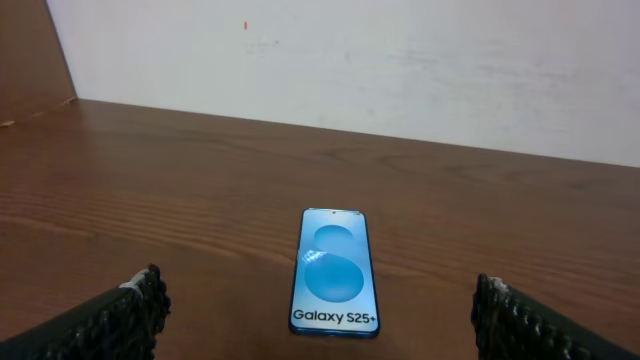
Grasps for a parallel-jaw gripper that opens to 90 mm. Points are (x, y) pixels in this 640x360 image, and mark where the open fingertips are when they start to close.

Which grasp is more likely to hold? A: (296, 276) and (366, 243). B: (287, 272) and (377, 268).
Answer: B

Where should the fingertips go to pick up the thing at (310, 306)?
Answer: [[289, 260], [377, 267]]

